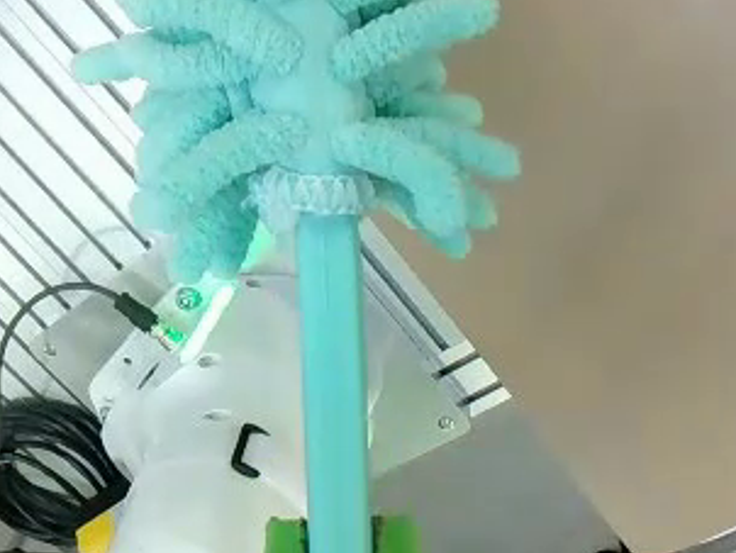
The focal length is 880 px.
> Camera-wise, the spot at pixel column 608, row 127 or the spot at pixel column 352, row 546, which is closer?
spot at pixel column 352, row 546
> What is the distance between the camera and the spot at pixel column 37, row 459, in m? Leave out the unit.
0.679
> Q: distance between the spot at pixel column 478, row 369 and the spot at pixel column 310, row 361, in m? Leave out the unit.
0.480
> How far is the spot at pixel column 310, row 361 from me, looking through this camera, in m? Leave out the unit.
0.123
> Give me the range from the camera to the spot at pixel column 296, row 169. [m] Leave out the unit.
0.121
